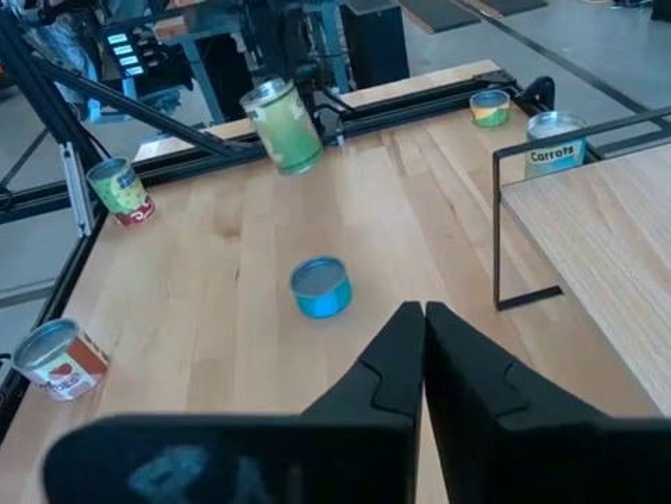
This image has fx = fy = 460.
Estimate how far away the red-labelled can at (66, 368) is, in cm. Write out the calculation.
Actual size ≈ 8.2 cm
Edge pixels: (33, 332), (87, 391)
Size in the image = √((87 - 33)² + (391 - 332)²) = 80 px
Distance = focal length · actual size / size in the image = 460 · 8.2 / 80 = 47.1 cm
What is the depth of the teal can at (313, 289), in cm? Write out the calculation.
Actual size ≈ 5.9 cm
Edge pixels: (293, 296), (346, 278)
Size in the image = √((346 - 293)² + (296 - 278)²) = 56 px
Distance = focal length · actual size / size in the image = 460 · 5.9 / 56 = 48.5 cm
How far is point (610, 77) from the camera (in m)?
2.67
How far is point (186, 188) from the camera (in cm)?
76.5
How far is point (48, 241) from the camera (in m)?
2.32
